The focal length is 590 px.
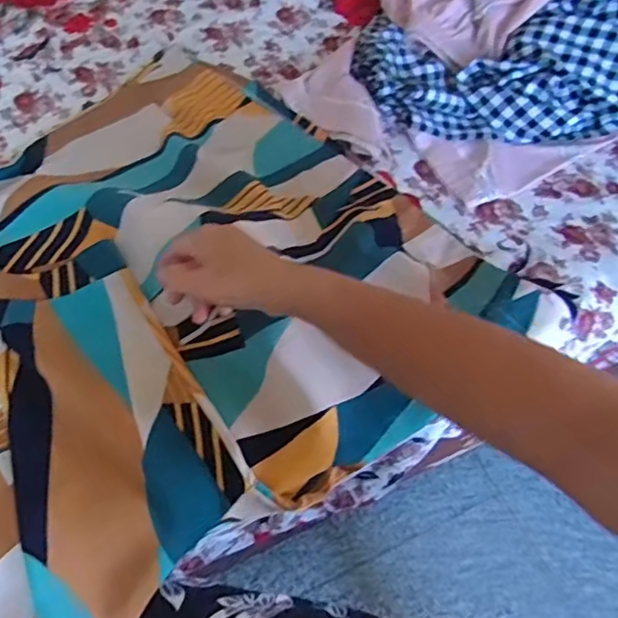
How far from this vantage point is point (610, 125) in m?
0.681

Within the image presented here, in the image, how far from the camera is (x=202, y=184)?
0.572 meters

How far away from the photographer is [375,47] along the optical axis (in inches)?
26.38

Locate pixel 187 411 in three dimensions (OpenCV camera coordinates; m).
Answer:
(-0.101, 0.083, 0.476)

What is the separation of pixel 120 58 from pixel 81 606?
1.889 ft

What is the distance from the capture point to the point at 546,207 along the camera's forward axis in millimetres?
639

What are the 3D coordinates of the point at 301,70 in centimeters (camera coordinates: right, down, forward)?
(-1.2, -28.6, 70.3)

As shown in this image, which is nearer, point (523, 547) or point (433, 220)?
point (433, 220)

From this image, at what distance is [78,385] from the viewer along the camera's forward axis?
0.469 meters

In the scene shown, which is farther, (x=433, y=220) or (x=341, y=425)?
(x=433, y=220)

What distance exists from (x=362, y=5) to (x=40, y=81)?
419mm

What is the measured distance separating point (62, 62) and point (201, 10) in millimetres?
195

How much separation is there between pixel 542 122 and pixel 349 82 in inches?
8.01

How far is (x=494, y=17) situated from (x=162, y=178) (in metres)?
0.411

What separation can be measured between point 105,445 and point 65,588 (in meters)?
0.103

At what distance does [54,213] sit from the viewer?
0.548 metres

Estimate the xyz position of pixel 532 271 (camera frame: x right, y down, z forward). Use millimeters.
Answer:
(206, -37, 595)

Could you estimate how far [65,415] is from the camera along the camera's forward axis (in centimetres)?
45.7

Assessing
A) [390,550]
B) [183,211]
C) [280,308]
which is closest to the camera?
[280,308]

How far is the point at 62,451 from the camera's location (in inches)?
17.53

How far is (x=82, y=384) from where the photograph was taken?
471 millimetres

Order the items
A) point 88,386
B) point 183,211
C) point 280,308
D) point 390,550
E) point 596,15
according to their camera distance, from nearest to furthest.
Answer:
point 280,308, point 88,386, point 183,211, point 596,15, point 390,550

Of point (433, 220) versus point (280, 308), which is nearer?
point (280, 308)
